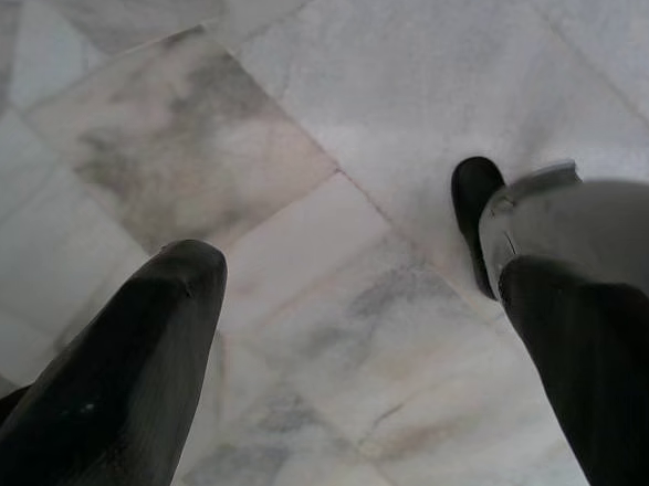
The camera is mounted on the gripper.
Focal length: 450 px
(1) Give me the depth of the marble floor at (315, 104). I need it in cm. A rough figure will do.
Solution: 61 cm
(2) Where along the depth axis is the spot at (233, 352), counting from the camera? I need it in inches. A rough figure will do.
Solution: 27 in
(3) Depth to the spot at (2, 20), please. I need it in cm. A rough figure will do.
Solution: 70 cm
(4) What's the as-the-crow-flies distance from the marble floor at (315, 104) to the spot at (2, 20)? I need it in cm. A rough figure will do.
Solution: 51 cm
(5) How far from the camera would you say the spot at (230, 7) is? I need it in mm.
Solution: 620 mm
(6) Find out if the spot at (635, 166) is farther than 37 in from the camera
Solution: no
